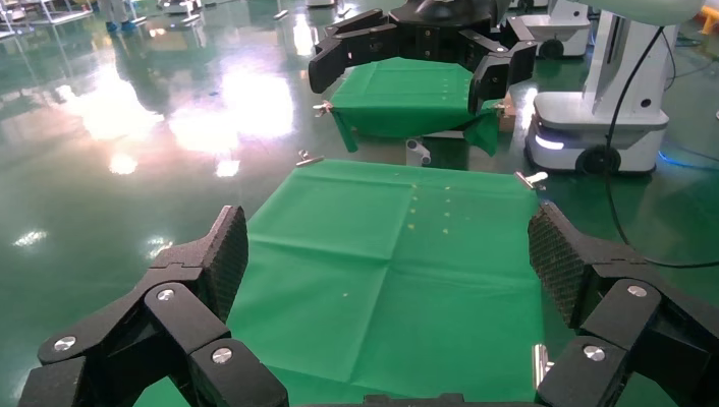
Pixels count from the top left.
Operator: hey which is further back, the surface at column 240, row 327 or the surface at column 415, row 125
Robot: Comparing how far the surface at column 240, row 327 and the surface at column 415, row 125 are from the camera, the farther is the surface at column 415, row 125.
Operator: If you measured straight from the surface at column 157, row 207 to the surface at column 415, row 125 with a ruler, what would you get in metres?
Robot: The Euclidean distance from the surface at column 157, row 207 to the surface at column 415, row 125 measures 1.45 m.
Operator: Estimate how far from the lens the surface at column 154, row 130 is. Give it in metres.
Robot: The scene depth at the surface at column 154, row 130 is 2.98 m.
Operator: Under 1.9 m from the camera, the surface at column 678, row 98? Reply YES or NO.
Robot: NO
